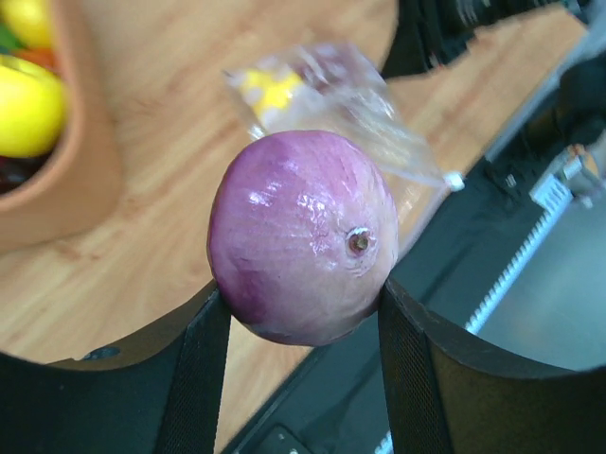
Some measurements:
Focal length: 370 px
Tell me how far it is between the spot at pixel 24,352 and the spot at pixel 313,235. Report lengths in centimeters. Return JSON.

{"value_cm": 44.4}

am i right that the spot at pixel 183,182 is further from camera than the spot at pixel 313,235
Return JSON.

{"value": true}

Give me the depth of the spot at pixel 465,133. Report lengths in centimeters. Return JSON.

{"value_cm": 52.1}

I'm trying to figure out if the spot at pixel 477,51 or the spot at pixel 99,69 is closer to the camera. Which? Return JSON.

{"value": "spot at pixel 99,69"}

The spot at pixel 532,30 and the spot at pixel 24,352: which one is nearer to the camera? Return JSON.

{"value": "spot at pixel 24,352"}

What's the length of the vector from the spot at pixel 477,51 to the spot at pixel 532,30 (centimeters)? Return JSON.

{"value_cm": 10.7}

